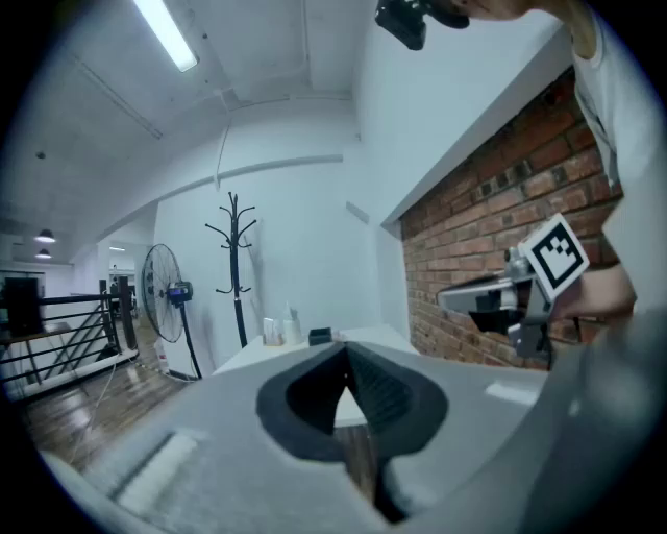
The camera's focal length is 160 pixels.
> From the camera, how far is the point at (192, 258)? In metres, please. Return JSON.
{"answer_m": 1.173}
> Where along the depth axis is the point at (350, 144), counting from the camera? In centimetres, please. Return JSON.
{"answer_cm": 115.0}
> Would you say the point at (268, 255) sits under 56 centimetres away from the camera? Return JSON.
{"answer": false}
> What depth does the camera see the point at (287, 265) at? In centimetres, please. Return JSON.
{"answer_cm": 119.8}
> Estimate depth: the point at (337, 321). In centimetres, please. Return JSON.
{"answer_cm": 117.5}
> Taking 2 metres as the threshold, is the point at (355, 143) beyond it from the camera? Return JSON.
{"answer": false}
